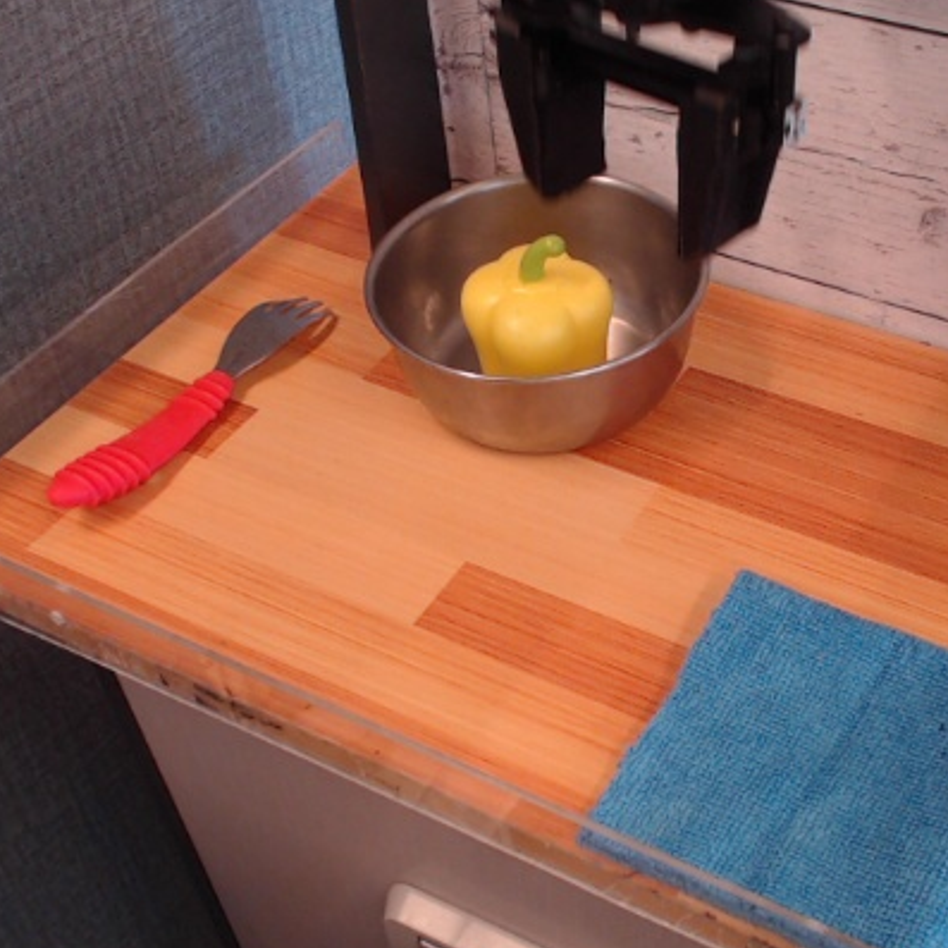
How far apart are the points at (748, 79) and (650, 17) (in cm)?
3.0
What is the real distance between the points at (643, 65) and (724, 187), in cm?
4.1
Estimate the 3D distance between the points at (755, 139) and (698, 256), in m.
0.038
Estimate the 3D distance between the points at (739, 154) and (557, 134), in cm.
6.9
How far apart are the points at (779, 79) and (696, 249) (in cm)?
5.2
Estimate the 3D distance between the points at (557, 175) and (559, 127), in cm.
1.4
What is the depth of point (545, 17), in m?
0.399
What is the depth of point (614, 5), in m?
0.367
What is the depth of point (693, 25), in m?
0.359
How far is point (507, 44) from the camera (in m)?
0.399
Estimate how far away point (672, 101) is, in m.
0.382
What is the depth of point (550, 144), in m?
0.415
